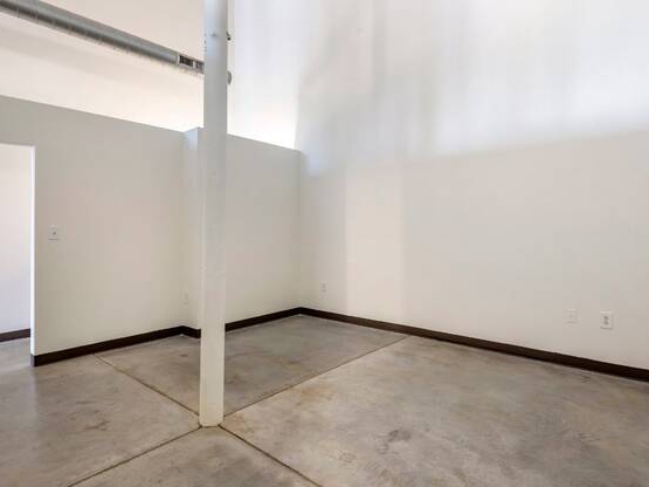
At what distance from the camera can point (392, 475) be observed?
1785mm

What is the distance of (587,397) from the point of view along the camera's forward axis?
2543 mm

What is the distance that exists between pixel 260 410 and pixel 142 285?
2.28m

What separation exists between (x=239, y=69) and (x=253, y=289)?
3.67 m

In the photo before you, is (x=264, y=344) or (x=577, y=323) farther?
(x=264, y=344)

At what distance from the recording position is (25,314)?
14.0 ft

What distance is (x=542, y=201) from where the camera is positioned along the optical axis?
128 inches

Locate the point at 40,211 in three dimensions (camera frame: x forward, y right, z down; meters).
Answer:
(3.37, -2.51, -0.29)

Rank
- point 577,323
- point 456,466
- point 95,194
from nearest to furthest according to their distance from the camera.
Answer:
point 456,466, point 577,323, point 95,194

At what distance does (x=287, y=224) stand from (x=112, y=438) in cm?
338

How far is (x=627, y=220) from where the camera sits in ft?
9.32

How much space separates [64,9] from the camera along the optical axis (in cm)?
421

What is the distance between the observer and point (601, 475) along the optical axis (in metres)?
1.73

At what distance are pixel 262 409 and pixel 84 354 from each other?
7.17ft

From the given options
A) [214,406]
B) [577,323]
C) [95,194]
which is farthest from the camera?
[95,194]

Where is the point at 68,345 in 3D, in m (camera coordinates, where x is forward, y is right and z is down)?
(3.54, -2.38, 0.96)

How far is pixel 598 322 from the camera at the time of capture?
9.83ft

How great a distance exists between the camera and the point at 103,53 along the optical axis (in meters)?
5.06

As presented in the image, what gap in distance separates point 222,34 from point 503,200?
9.26 feet

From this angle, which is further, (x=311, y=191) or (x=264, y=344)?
(x=311, y=191)

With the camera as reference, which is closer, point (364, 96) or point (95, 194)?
point (95, 194)

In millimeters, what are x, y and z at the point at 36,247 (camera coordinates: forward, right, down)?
(3352, -2522, 35)

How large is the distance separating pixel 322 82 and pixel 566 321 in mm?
4085
